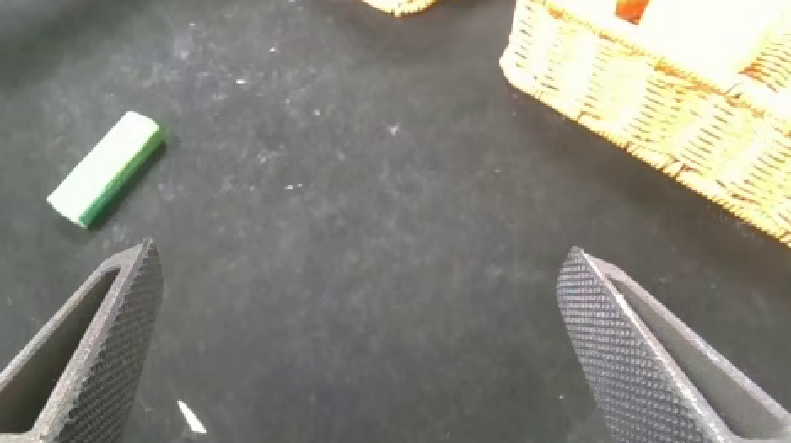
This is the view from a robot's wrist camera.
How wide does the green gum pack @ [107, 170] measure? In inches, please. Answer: 1.3 inches.
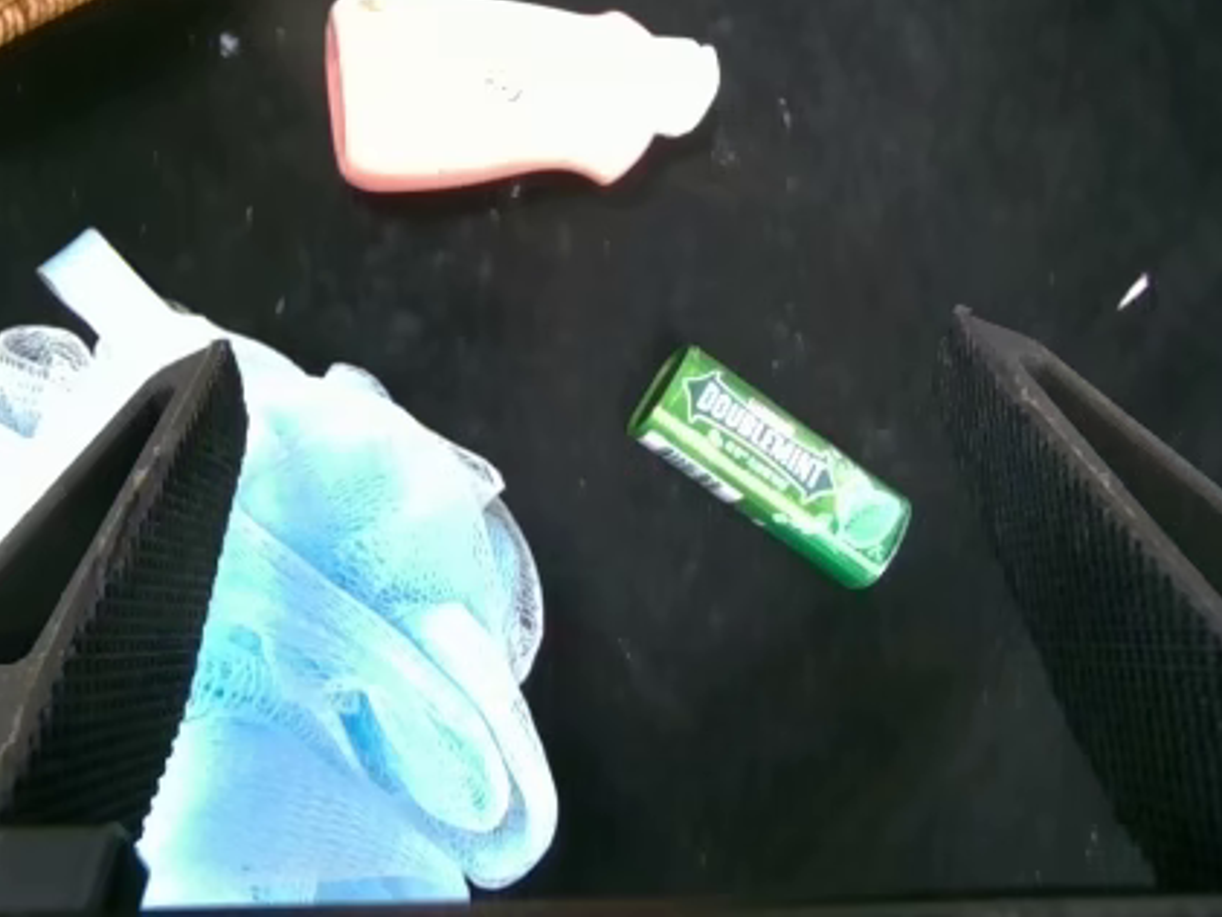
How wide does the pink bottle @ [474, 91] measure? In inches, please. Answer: 1.8 inches.
